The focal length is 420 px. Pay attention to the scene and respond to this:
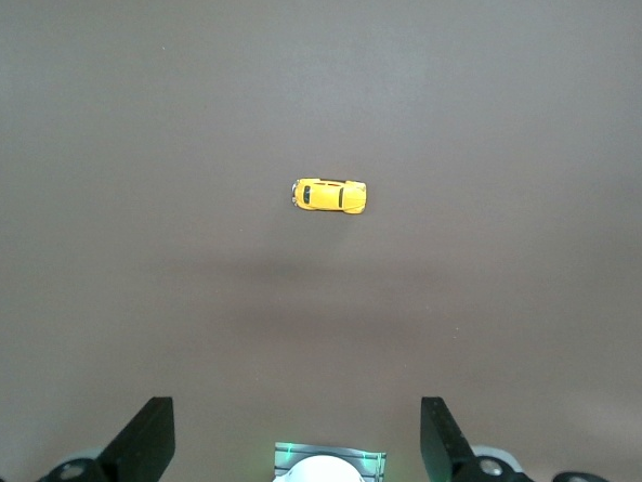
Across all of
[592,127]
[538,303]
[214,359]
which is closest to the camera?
[592,127]

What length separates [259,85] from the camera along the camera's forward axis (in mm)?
613

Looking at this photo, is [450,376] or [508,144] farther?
[450,376]

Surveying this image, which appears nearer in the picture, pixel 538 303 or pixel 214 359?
pixel 538 303

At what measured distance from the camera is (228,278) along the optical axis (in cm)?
67.6

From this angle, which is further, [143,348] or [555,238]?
[143,348]

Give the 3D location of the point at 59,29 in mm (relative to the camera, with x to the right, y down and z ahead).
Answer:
(-381, -307, 610)

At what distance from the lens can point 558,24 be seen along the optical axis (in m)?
0.57

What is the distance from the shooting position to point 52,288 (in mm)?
694

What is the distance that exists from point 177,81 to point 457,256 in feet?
1.63

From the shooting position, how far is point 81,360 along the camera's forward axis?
0.72 meters

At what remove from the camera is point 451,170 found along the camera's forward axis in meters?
0.62

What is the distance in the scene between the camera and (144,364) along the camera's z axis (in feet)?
2.35

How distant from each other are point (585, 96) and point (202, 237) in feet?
1.98

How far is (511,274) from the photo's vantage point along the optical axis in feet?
2.14

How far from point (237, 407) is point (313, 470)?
6.52 inches

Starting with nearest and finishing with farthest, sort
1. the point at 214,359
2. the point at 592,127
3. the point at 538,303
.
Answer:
the point at 592,127, the point at 538,303, the point at 214,359

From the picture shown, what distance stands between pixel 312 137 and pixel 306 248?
17.0 centimetres

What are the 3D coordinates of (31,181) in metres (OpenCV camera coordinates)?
(-0.454, -0.094, 0.658)

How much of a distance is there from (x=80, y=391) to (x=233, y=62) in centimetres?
61.4

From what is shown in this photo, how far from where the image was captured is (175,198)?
654 millimetres

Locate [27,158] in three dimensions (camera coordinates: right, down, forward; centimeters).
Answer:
(-45.6, -12.8, 65.1)

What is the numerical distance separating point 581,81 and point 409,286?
0.38 metres
